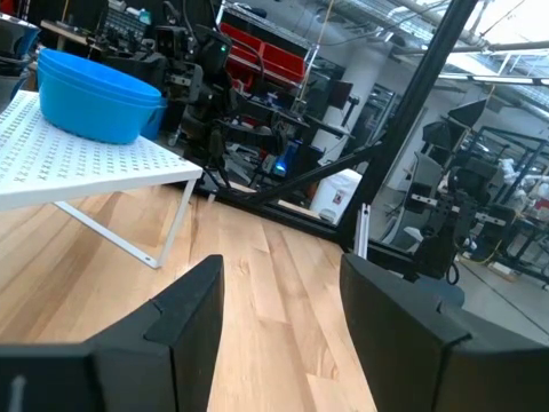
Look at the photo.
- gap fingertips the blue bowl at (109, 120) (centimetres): 29
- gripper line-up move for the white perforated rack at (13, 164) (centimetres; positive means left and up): 17, 0
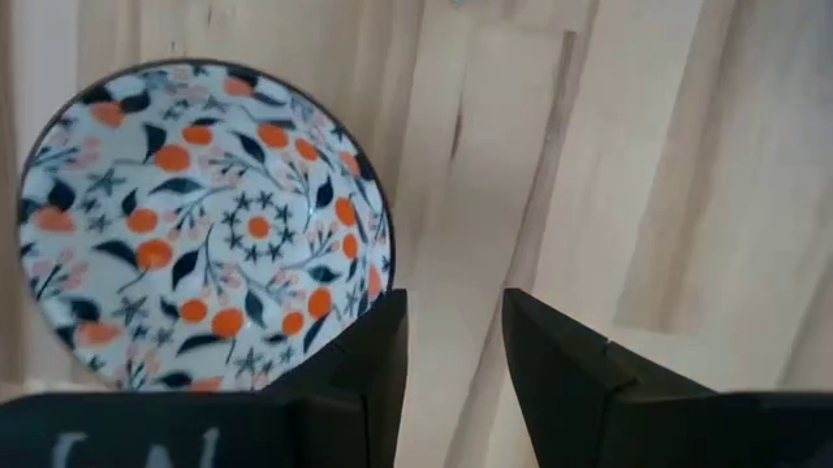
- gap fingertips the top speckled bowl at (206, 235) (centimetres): 12
